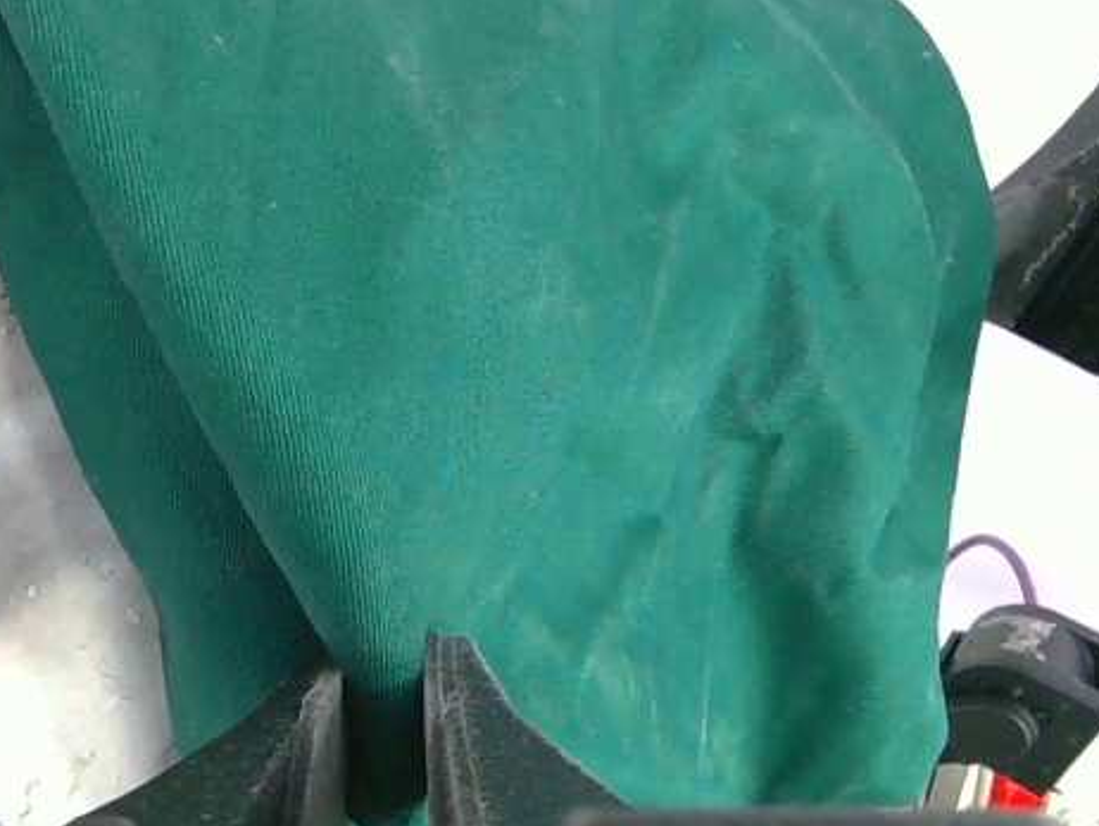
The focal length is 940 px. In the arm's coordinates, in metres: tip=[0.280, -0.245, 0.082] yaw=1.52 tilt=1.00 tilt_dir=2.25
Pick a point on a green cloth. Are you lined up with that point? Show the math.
Green cloth: pixel (526, 308)
Going straight down, the gripper lands at: (392, 656)
Gap right in the picture ≈ 0.052 m
Gap up in the picture ≈ 0.052 m
Picture right, in the arm's axes = (cos(yaw), sin(yaw)) = (cos(1.52), sin(1.52)) = (0.051, 0.999)
Picture up, in the arm's axes = (-sin(yaw), cos(yaw)) = (-0.999, 0.051)
Move = gap right · picture right + gap up · picture up = 0.052 · (0.051, 0.999) + 0.052 · (-0.999, 0.051) = (-0.049, 0.055) m
New position = tip + move = (0.280, -0.245) + (-0.049, 0.055) = (0.231, -0.190) m
Distance to move = √((-0.049)² + 0.055²) = 0.074 m
Lined up (within 0.02 m)? 0.074 ≥ 0.02, so no
